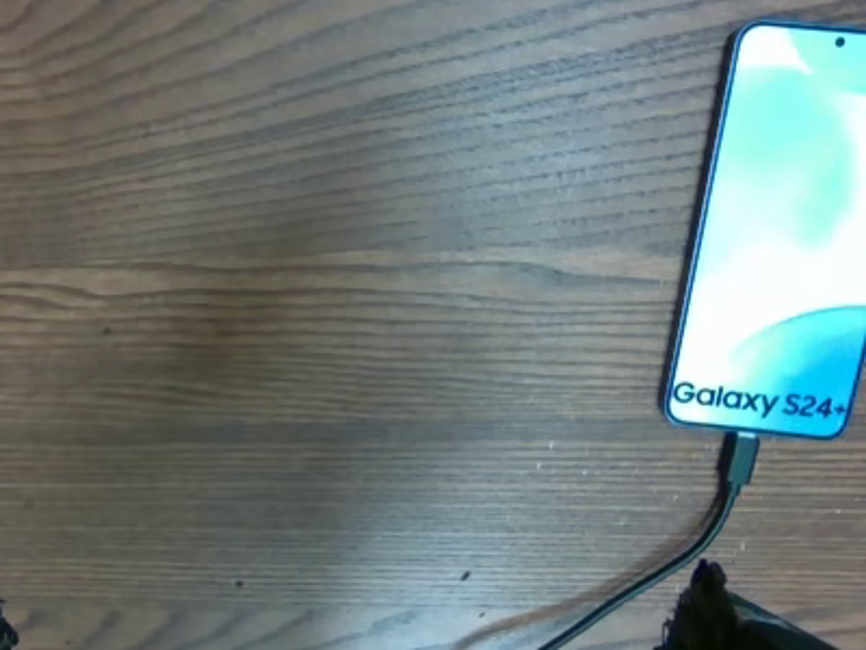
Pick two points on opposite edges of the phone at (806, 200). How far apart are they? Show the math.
Physical span ≈ 15.6 cm
Edge pixels: (761, 431), (841, 29)
Span in the image = √((841 - 761)² + (431 - 29)²) = 410 px
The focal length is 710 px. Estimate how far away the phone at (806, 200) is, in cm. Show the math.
Depth = focal length × physical span / span in the image = 710 × 15.6 / 410 = 27.0 cm
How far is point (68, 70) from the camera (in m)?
0.286
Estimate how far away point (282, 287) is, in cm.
29.9
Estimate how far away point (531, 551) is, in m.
0.317
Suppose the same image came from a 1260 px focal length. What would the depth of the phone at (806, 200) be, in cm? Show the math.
Depth = focal length × physical span / span in the image = 1260 × 15.6 / 410 = 47.9 cm
